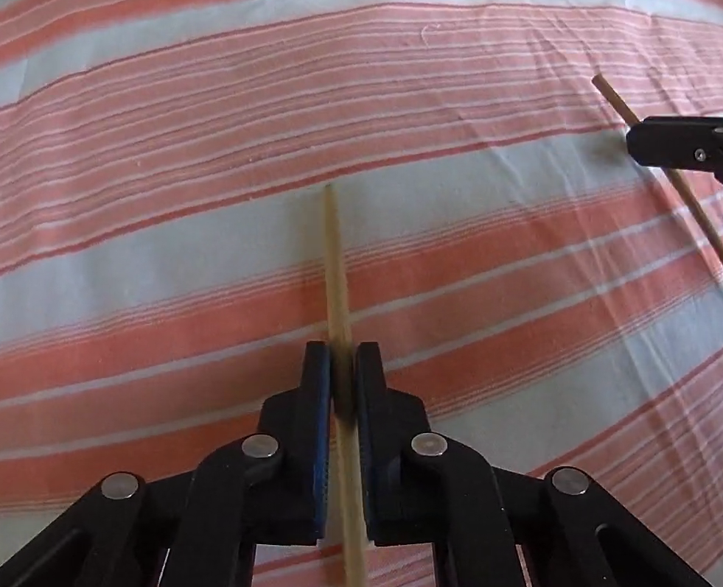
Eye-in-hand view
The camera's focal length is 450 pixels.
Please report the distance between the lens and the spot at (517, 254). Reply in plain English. Along the camera's viewing axis, the spot at (517, 254) is 15.2 centimetres out.
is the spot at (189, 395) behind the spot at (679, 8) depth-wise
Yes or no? No.
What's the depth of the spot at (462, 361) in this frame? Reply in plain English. The distance from the camera to the spot at (462, 361) is 14.0 centimetres.
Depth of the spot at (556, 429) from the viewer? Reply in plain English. As far as I can tell, the spot at (556, 429) is 13.7 centimetres from the camera.
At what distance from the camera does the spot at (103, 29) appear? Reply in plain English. The camera sees the spot at (103, 29) at a depth of 16.2 centimetres.
